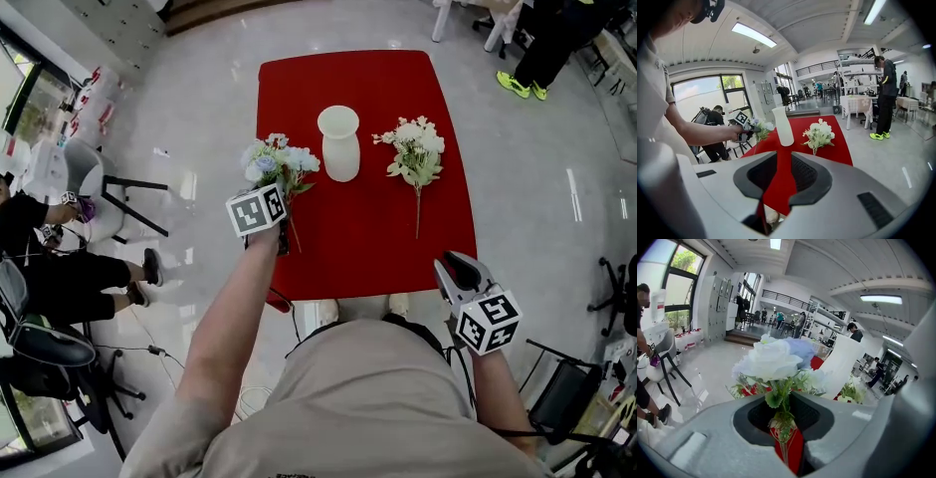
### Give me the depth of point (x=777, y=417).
About 84 millimetres from the camera.

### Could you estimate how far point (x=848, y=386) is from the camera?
About 269 millimetres.

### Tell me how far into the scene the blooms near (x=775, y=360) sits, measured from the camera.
Estimated at 71 millimetres.

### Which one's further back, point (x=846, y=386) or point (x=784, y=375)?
Probably point (x=846, y=386).

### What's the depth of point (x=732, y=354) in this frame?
Depth: 1568 millimetres.

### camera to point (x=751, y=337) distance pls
Somewhere near 2463 millimetres.

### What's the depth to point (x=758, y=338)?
2557 millimetres.

